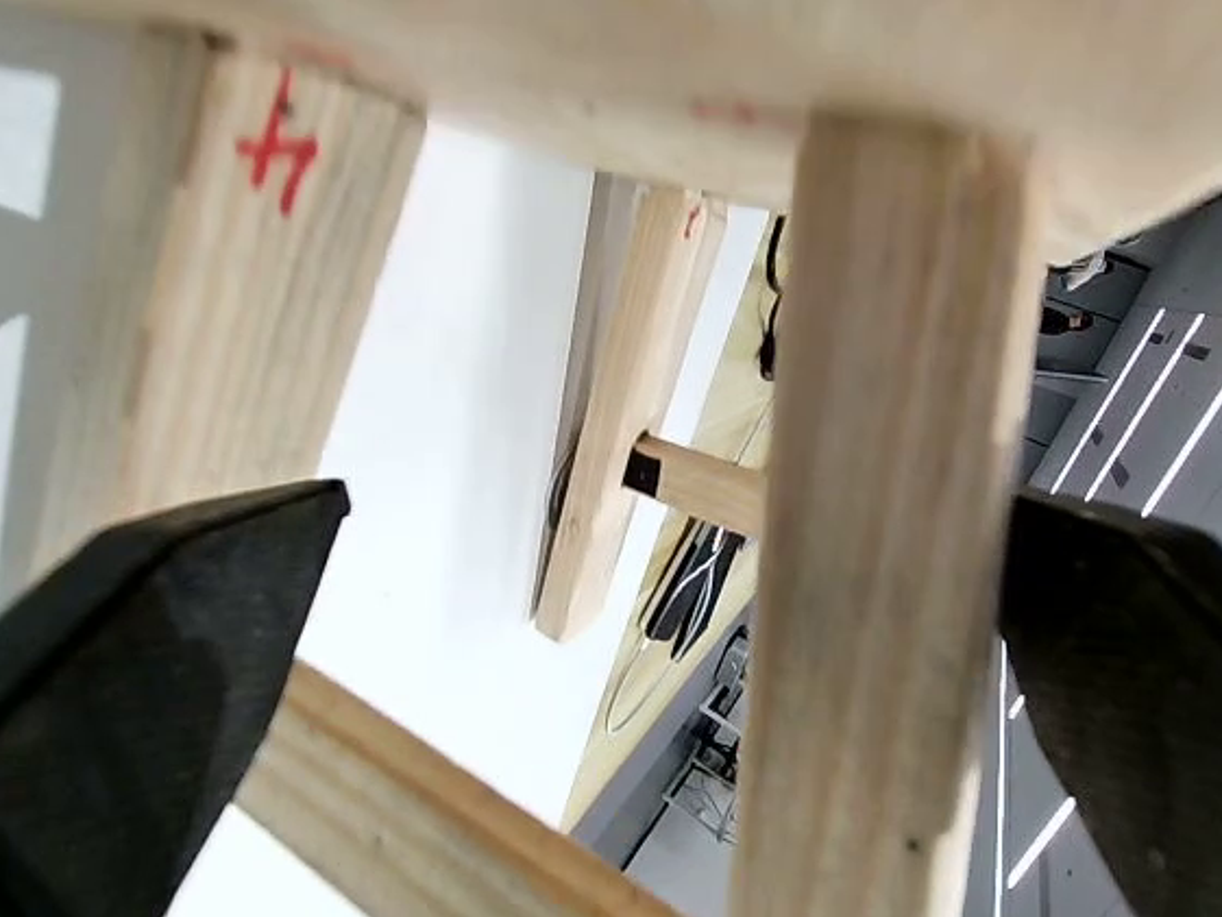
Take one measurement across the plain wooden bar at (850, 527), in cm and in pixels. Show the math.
Actual size ≈ 2.4 cm
Endpoints: (764, 519), (1002, 542)
Size in the image = √((1002 − 764)² + (542 − 519)²) = 239 px
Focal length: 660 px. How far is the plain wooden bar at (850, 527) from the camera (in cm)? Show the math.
Depth = focal length × actual size / size in the image = 660 × 2.4 / 239 = 6.6 cm
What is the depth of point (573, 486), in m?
0.285
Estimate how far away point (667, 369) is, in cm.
26.3
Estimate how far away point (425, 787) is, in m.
0.100
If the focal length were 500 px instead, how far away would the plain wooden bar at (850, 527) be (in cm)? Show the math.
Depth = focal length × actual size / size in the image = 500 × 2.4 / 239 = 5.0 cm
